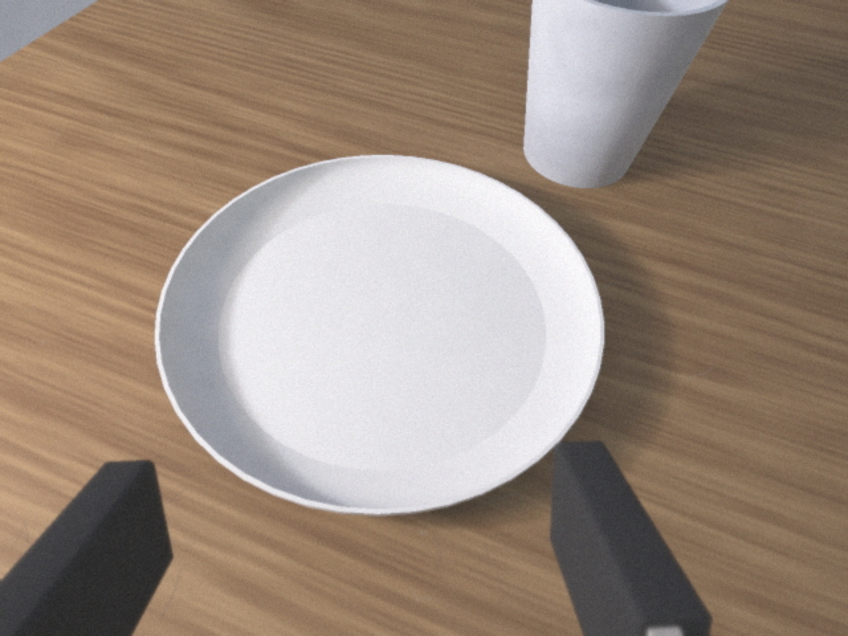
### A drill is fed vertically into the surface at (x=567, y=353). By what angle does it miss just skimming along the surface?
68°

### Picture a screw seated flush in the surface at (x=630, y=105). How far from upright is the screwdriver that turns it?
83°

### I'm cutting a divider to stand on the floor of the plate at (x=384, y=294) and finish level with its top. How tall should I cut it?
0.015 m

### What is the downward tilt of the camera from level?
53°

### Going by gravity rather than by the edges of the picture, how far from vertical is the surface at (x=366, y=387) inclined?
90°

